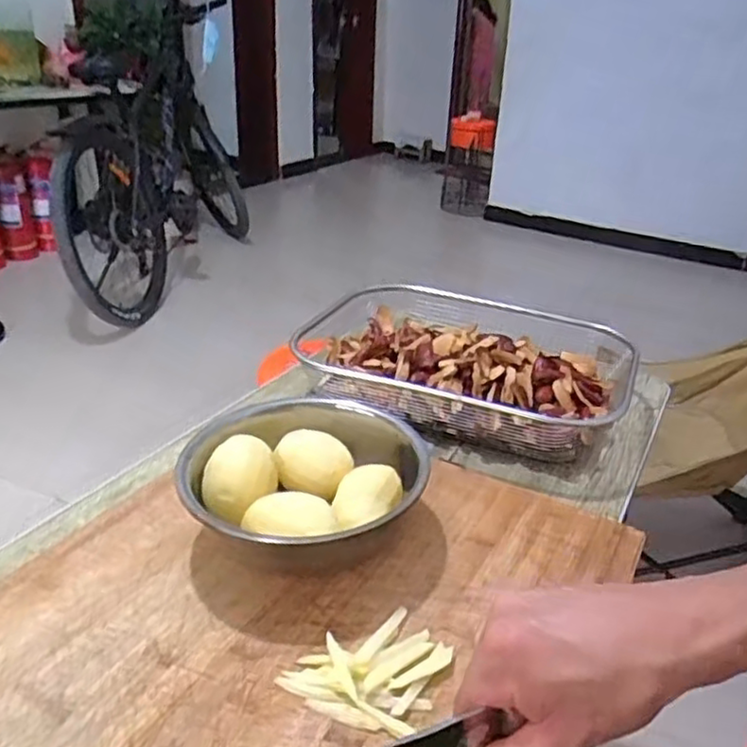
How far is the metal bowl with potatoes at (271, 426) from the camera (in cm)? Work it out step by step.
Edge pixels: (174, 482), (431, 462)
True span ≈ 20.4 cm
Apparent span = √((431 − 174)² + (482 − 462)²) = 258 px
Focal length ≈ 690 px
Distance from the camera = focal length × true span / apparent span = 690 × 20.4 / 258 = 54.6 cm
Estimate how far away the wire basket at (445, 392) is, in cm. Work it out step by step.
Edge pixels: (291, 335), (624, 412)
True span ≈ 39.3 cm
Apparent span = √((624 − 291)² + (412 − 335)²) = 342 px
Distance from the camera = focal length × true span / apparent span = 690 × 39.3 / 342 = 79.3 cm
